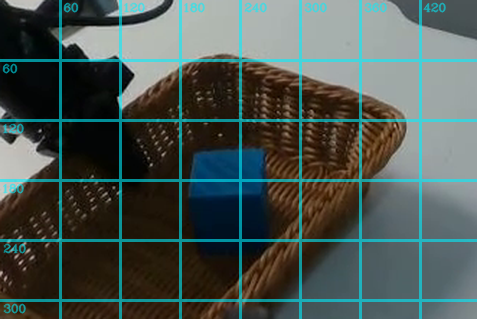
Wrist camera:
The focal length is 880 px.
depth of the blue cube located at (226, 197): 58.1 centimetres
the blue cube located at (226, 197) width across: 5.1 centimetres
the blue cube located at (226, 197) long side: 7.3 centimetres
